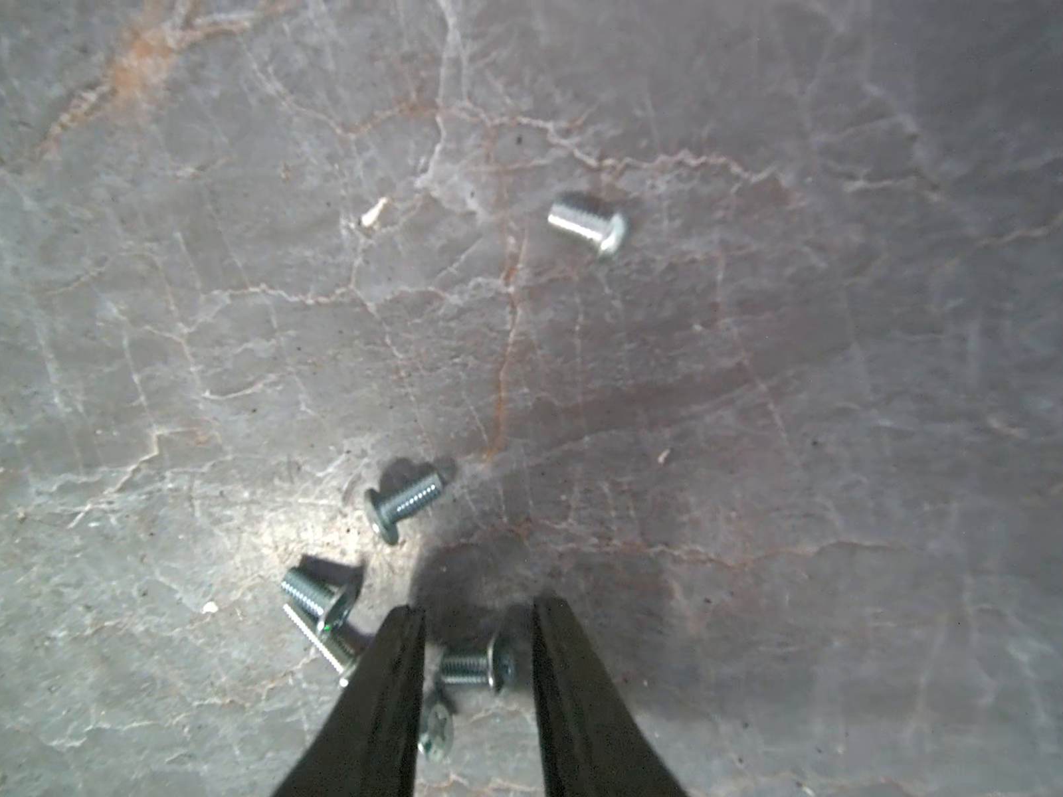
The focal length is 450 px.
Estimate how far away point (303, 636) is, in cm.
10.7
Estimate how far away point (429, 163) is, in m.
0.087
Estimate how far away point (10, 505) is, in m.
0.111
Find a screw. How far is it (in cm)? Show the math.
Pixel: (604, 228)
Edge pixels: (556, 200), (622, 241)
Size in pixels = sqrt((622 - 556)^2 + (241 - 200)^2) = 78 px
Physical size ≈ 1.4 cm
Depth = focal length * physical size / size in pixels = 450 * 1.4 / 78 = 8.1 cm
